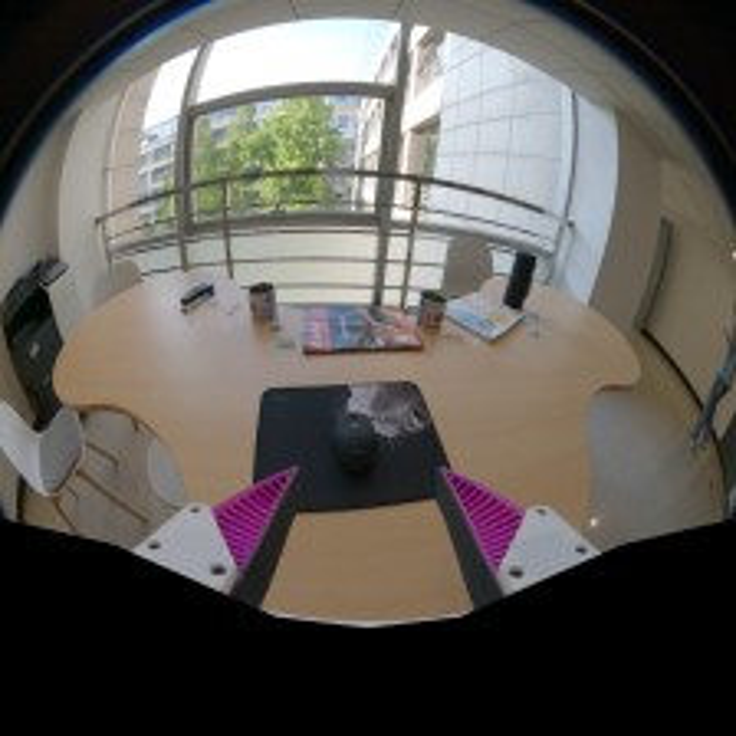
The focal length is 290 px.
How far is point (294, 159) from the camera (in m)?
1.482
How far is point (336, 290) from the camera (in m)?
2.112
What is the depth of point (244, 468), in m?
0.386
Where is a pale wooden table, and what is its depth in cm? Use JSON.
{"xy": [198, 389], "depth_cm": 50.1}
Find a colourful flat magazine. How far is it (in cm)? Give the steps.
Location: (359, 326)
Endpoints: (303, 330), (415, 330)
Apparent span = 415 − 303 = 112 px
Actual span ≈ 27.7 cm
Depth = focal length × actual span ÷ apparent span = 290 × 27.7 ÷ 112 = 71.7 cm
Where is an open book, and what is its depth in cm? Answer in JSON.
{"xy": [487, 320], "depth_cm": 79.5}
